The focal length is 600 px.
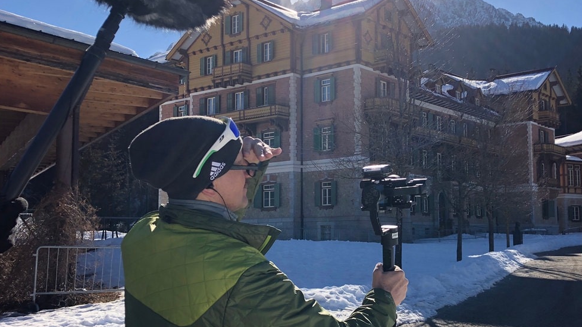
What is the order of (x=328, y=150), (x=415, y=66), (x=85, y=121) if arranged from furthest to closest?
1. (x=328, y=150)
2. (x=415, y=66)
3. (x=85, y=121)

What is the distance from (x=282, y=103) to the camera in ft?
124

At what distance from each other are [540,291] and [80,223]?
428 inches

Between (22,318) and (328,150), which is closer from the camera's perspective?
(22,318)

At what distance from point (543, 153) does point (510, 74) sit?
8001 millimetres

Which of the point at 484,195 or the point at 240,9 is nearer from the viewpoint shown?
the point at 484,195

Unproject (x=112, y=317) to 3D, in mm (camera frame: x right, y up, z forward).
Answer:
(-2632, -2281, 9372)

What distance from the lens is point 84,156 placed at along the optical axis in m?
39.3

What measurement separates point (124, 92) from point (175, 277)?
1098 centimetres

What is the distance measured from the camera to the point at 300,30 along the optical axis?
122 feet

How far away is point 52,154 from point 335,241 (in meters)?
14.0

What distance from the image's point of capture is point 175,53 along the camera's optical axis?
43678 millimetres

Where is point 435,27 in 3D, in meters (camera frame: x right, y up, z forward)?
(5.82, 5.52, 23.80)

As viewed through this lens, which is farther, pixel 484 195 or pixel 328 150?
pixel 328 150

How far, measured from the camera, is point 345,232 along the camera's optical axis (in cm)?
3490

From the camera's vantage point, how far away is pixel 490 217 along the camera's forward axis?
92.1 feet

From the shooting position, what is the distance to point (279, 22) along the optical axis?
37721 mm

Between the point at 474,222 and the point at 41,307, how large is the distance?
138 feet

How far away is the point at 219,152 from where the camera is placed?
86.4 inches

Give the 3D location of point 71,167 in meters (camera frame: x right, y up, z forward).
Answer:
(-4.39, -0.07, 12.60)

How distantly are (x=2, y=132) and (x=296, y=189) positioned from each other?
23964 mm

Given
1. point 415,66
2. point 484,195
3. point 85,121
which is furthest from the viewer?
point 484,195

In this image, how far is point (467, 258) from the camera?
22016 millimetres
